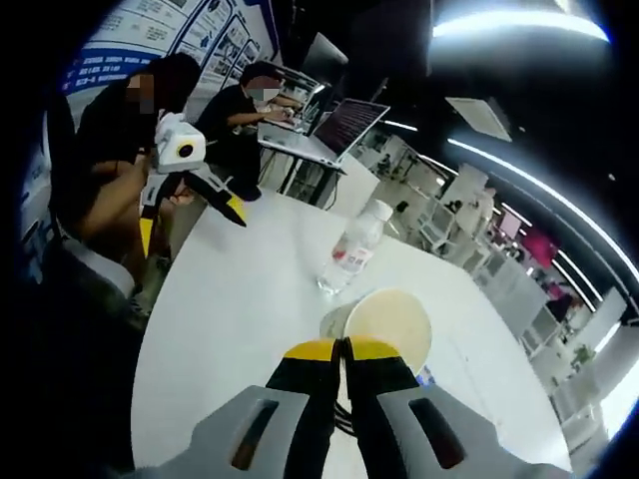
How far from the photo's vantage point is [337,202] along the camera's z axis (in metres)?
2.14

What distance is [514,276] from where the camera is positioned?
3.449ft

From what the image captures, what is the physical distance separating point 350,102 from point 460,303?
86.8 cm

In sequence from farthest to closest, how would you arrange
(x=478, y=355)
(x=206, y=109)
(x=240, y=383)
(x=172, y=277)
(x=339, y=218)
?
(x=206, y=109), (x=339, y=218), (x=478, y=355), (x=172, y=277), (x=240, y=383)

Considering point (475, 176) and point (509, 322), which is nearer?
point (509, 322)

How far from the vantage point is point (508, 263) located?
1078mm

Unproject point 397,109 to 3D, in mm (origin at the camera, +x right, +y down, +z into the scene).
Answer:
(1443, -3425, 4505)

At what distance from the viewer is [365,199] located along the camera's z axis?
7.060 feet

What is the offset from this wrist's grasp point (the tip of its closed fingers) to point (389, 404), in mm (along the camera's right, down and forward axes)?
(4, -6, -78)

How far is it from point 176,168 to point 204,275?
0.16 metres

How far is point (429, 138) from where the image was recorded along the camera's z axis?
4609mm

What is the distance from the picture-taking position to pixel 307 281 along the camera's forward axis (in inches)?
14.30

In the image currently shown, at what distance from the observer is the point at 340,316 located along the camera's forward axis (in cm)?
13.5

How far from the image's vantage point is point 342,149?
0.60 m

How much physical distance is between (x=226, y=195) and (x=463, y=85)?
363.8 centimetres

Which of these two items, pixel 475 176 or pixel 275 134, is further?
pixel 475 176

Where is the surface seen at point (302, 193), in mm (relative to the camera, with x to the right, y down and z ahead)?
(-462, -592, 2428)

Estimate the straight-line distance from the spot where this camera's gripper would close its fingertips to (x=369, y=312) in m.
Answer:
0.01

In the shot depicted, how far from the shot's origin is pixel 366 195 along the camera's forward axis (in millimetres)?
2128

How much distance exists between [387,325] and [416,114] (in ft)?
19.09

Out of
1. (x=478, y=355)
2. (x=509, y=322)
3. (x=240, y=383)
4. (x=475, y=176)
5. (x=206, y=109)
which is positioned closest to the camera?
(x=240, y=383)

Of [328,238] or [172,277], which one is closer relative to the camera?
[172,277]

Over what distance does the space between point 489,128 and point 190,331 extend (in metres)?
4.01

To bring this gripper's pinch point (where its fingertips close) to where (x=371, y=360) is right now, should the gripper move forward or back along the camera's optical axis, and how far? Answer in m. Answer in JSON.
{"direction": "back", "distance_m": 0.048}

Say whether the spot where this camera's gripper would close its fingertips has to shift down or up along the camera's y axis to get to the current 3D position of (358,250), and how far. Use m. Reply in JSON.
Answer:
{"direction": "up", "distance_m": 0.044}

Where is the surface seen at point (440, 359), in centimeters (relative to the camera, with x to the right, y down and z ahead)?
(20.6, 24.2, 35.7)

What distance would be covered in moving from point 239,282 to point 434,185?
5402mm
